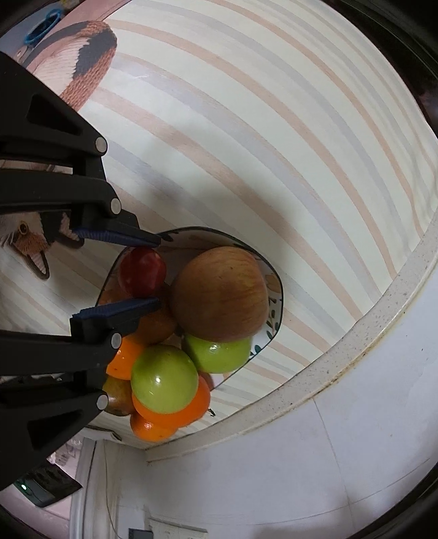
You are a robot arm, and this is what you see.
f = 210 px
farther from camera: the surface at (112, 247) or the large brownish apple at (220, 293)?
the surface at (112, 247)
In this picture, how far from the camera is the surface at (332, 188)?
14.9 centimetres
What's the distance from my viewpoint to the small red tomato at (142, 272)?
10.8 centimetres
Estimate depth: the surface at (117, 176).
13.7 centimetres
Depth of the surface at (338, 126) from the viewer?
12.2 centimetres
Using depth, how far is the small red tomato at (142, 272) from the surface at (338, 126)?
19.8 centimetres
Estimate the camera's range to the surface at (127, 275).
10.8 centimetres
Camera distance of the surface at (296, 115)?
12.1 centimetres
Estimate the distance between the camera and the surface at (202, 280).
11.3 centimetres
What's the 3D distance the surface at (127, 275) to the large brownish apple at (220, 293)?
5.2 centimetres
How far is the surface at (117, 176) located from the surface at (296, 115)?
15.2 centimetres
